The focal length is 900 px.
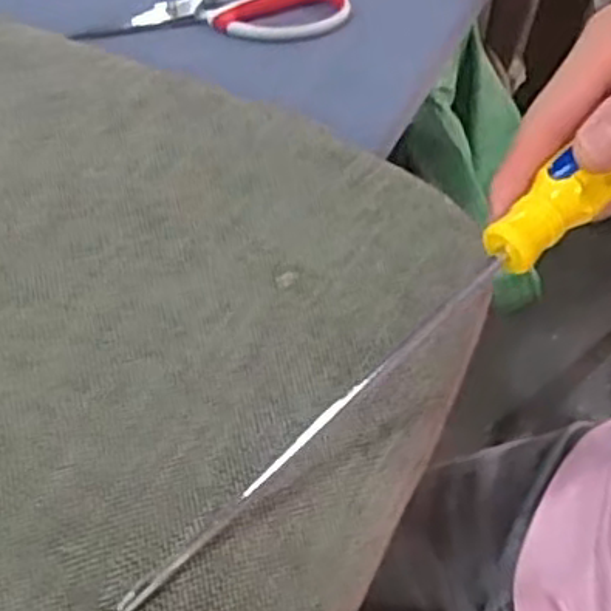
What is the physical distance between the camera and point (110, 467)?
0.342 m

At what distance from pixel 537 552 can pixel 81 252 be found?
28.7 centimetres

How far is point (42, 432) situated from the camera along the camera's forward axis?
34.7cm

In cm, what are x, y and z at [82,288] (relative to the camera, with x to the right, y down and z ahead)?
(-9.9, -0.7, 39.5)

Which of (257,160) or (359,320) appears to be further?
(257,160)

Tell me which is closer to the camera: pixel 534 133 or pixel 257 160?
pixel 534 133

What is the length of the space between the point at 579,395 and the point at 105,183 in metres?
1.107

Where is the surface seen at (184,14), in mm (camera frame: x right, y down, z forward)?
(-84, -196, 635)

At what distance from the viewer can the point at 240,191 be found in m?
0.441

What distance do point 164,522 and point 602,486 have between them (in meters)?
0.283

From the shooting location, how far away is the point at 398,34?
2.134 ft

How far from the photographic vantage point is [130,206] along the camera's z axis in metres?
0.425

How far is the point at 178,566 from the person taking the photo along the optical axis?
0.320 meters

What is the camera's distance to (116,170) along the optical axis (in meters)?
0.438

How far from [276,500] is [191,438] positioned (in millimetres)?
43

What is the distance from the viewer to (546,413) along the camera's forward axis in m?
1.378

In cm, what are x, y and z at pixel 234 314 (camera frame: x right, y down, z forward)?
(-3.2, 0.5, 39.7)

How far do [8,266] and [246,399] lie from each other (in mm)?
124

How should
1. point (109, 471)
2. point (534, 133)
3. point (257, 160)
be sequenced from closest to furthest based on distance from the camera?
point (109, 471), point (534, 133), point (257, 160)

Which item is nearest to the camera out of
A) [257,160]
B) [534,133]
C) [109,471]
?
[109,471]

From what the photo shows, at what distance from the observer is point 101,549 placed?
1.051 ft
